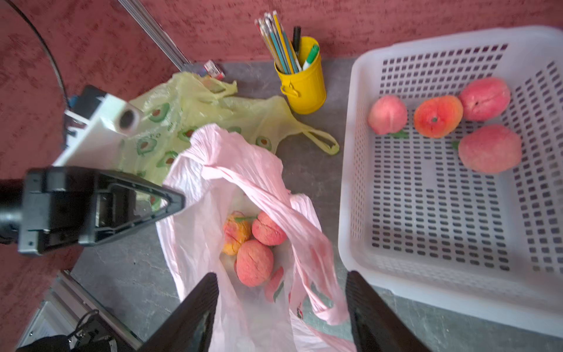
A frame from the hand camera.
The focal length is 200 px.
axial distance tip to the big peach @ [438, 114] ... 26 centimeters
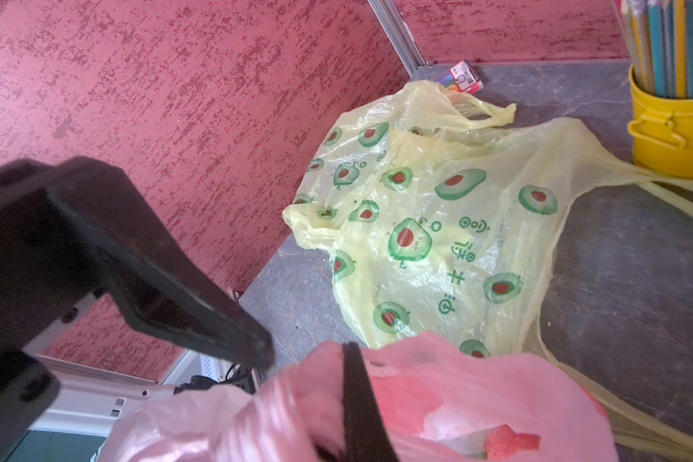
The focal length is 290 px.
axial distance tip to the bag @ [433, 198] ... 31 centimeters
